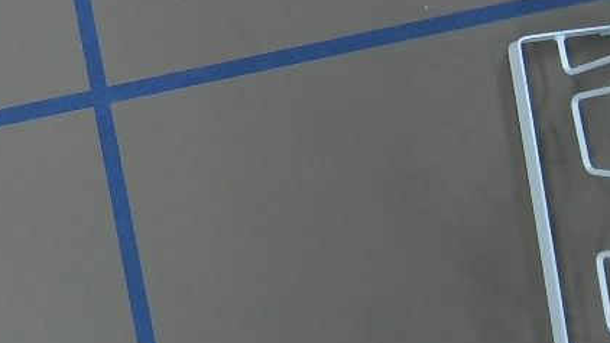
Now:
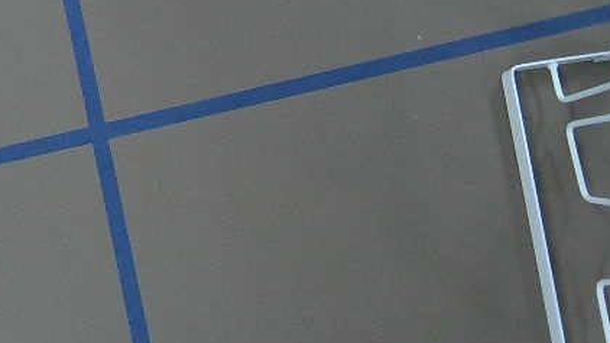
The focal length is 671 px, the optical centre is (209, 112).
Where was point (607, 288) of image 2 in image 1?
[607, 260]
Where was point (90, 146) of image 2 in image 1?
[91, 110]
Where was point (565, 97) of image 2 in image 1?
[571, 69]
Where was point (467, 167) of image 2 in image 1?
[471, 138]
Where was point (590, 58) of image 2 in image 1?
[597, 31]
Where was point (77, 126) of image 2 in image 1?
[78, 89]
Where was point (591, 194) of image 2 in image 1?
[594, 166]
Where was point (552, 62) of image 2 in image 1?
[559, 35]
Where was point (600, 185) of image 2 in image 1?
[603, 157]
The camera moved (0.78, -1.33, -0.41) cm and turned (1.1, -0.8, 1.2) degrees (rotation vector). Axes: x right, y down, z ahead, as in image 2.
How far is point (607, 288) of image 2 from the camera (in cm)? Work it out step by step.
In image 1: (607, 260)
Lens distortion: small
Corrected for the turn = (607, 260) rotated by (-1.1, 0.8, -1.2) degrees = (625, 266)
Disparity in y = 266 - 288 = -22 px
Pixels from centre = 266 - 112 = 154 px
Depth = (focal length · move down - pixels from centre · move ahead) / disparity = (671 · (-1.33) - 154 · (-0.41)) / (-22) = (-892.43 - (-63.14)) / (-22) = -829.29 / (-22) = 37.7 cm
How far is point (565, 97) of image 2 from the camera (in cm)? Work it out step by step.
In image 1: (571, 69)
Lens distortion: small
Corrected for the turn = (571, 69) rotated by (-1.1, 0.8, -1.2) degrees = (582, 74)
Disparity in y = 74 - 97 = -23 px
Pixels from centre = 74 - 112 = -38 px
Depth = (focal length · move down - pixels from centre · move ahead) / disparity = (671 · (-1.33) - (-38) · (-0.41)) / (-23) = (-892.43 - 15.58) / (-23) = -908.01 / (-23) = 39.5 cm
